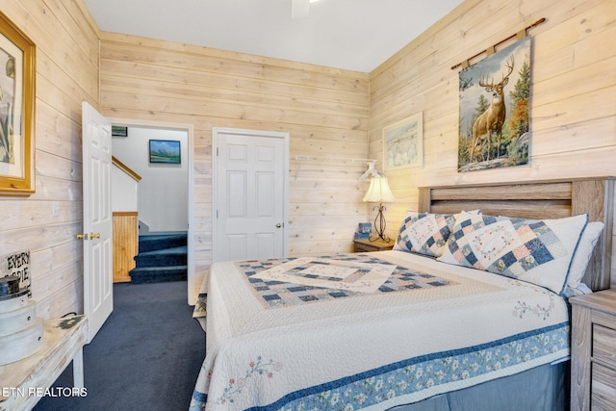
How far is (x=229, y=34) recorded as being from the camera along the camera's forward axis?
317 cm

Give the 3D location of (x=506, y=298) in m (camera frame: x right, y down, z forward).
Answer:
(0.95, 0.45, 1.48)

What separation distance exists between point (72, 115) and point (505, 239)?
11.1 ft

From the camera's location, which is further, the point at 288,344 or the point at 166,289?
the point at 166,289

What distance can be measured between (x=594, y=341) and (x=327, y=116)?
10.7 ft

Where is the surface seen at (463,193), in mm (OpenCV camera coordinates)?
(1303, -97, 2588)

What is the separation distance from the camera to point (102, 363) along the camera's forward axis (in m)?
2.23

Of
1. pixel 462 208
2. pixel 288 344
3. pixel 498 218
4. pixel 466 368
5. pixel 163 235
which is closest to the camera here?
pixel 288 344

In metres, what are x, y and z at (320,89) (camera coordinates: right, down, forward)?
(0.16, -1.46, 3.90)

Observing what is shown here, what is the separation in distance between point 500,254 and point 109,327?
3228 mm

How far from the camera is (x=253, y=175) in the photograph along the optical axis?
3.67 m

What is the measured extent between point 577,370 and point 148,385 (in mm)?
2402

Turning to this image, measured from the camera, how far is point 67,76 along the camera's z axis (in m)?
2.45

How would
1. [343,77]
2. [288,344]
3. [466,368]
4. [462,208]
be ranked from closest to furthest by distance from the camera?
[288,344] < [466,368] < [462,208] < [343,77]

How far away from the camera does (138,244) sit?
462 centimetres

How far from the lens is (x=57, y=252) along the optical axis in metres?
2.28

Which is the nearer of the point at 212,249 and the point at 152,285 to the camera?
the point at 212,249

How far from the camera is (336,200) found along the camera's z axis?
4.02m

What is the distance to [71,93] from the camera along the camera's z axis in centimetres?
253

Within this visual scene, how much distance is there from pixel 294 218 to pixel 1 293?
280 cm

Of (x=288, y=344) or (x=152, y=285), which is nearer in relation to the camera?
(x=288, y=344)

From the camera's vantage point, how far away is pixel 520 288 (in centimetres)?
159

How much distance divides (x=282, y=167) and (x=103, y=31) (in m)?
2.28
